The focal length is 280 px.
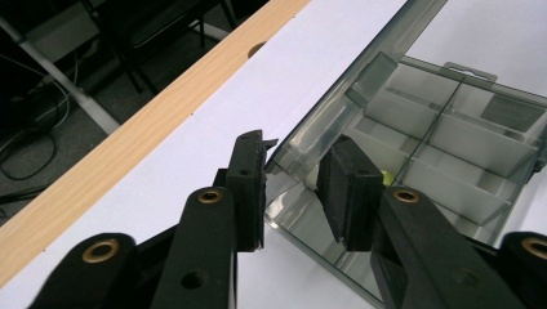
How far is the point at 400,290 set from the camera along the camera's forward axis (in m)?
0.066

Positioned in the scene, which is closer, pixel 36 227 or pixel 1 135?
pixel 36 227

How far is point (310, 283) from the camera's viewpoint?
0.207 m

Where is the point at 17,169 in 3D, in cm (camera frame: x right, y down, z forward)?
(-118.9, 6.8, 129.0)

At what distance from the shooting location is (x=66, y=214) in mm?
313

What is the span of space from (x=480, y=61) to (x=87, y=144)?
1488mm

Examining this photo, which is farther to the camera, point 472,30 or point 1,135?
point 1,135

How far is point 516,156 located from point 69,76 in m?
1.839

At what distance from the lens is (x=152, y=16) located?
956mm

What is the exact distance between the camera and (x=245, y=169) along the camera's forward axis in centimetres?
8.2

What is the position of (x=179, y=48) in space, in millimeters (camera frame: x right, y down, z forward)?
(-541, -618, 1616)

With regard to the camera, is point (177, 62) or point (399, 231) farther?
point (177, 62)

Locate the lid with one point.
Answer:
(348,71)

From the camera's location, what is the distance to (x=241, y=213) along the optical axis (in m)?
0.082

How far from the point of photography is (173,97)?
0.389 m

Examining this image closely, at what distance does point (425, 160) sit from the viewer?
0.241 metres

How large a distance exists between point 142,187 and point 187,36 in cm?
161.1

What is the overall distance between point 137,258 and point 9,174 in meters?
1.701
